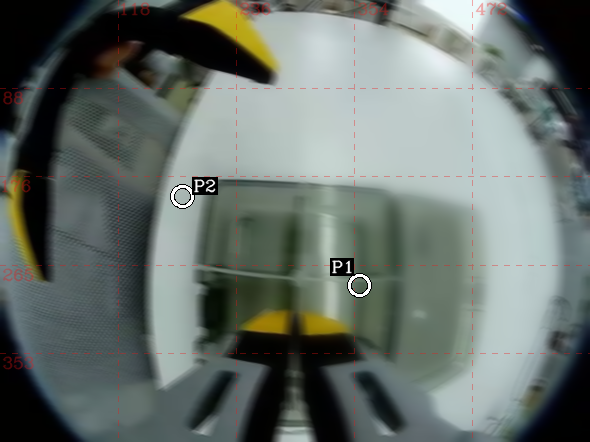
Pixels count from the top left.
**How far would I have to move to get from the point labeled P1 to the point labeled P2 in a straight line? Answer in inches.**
6.7 in

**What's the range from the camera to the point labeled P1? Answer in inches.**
5.5 in

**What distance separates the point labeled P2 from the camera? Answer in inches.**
6.1 in

